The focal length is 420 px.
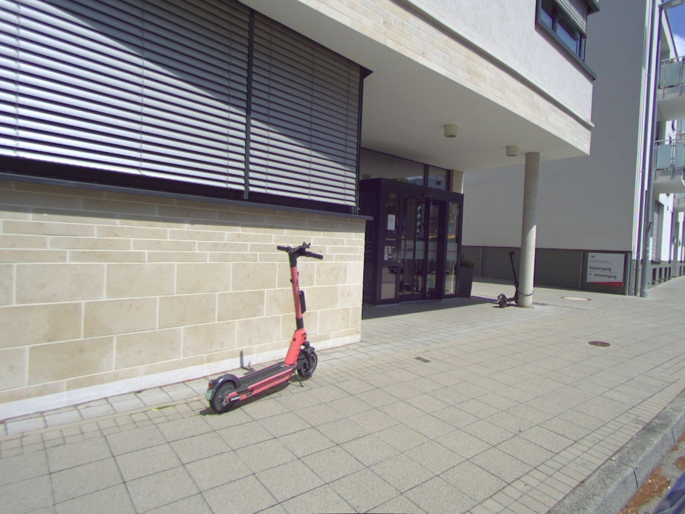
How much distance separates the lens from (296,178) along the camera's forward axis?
15.1 feet

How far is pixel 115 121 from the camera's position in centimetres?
333

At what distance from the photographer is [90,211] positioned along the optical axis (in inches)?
127

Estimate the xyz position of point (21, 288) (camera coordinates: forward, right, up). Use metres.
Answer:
(2.94, -2.12, -0.20)

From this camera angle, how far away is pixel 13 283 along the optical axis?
114 inches

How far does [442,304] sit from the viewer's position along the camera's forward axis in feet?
29.3

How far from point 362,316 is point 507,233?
12.5 m

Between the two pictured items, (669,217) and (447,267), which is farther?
(669,217)

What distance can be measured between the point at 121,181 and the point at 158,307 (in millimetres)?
1015

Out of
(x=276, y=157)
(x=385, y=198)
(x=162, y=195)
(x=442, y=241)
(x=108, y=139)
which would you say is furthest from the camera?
(x=442, y=241)

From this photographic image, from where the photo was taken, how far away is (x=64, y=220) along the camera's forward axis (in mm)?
3103

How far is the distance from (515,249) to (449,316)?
10.3ft

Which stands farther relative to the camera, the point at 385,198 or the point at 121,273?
the point at 385,198

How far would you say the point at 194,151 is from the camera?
12.4ft

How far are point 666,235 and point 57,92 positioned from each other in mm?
22113

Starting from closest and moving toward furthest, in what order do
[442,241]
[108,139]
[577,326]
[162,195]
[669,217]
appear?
[108,139]
[162,195]
[577,326]
[442,241]
[669,217]

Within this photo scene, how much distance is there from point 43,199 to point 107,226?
43cm

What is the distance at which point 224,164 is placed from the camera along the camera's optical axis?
4.00m

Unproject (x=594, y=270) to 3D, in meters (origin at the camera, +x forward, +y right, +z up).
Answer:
(13.94, 8.52, -0.42)

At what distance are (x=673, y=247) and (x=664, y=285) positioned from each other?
6.06m

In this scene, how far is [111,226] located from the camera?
334 centimetres

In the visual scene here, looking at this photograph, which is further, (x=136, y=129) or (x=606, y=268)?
(x=606, y=268)

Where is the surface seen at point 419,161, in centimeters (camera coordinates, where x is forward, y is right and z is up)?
(1111, 205, 243)
